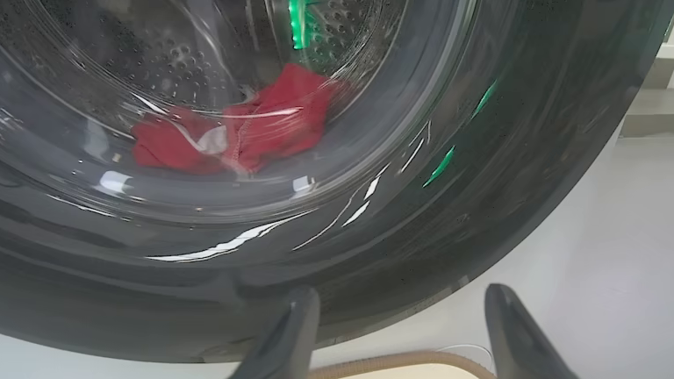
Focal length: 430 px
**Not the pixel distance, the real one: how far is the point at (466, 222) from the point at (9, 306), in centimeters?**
about 28.1 centimeters

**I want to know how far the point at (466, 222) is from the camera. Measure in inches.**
about 10.6 inches

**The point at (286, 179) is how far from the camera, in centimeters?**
about 31.3 centimeters

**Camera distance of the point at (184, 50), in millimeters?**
about 317 millimeters

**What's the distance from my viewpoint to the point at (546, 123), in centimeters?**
about 24.0 centimeters

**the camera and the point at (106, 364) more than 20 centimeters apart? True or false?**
true

